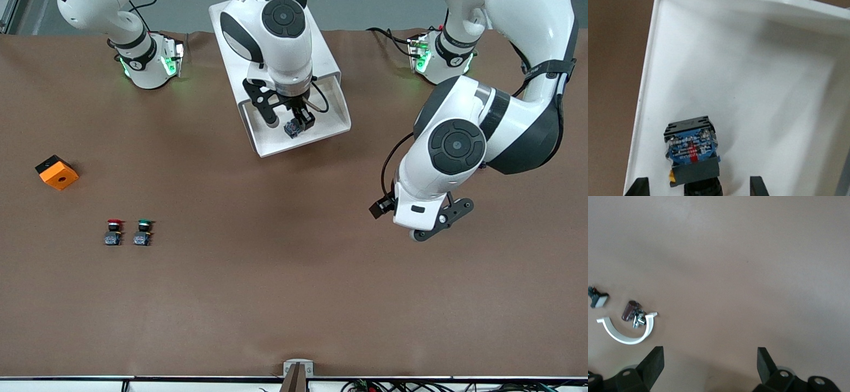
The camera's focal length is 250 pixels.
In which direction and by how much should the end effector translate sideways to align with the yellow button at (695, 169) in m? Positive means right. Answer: -0.004
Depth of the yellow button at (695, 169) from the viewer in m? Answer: 0.176
